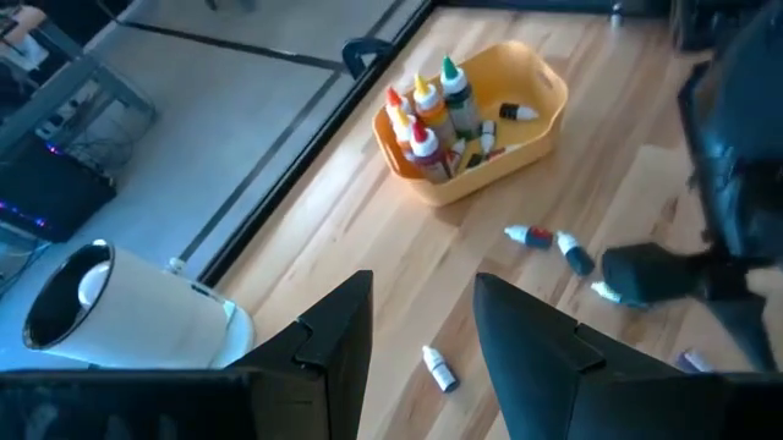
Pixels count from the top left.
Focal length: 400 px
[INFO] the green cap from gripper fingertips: 388 mm
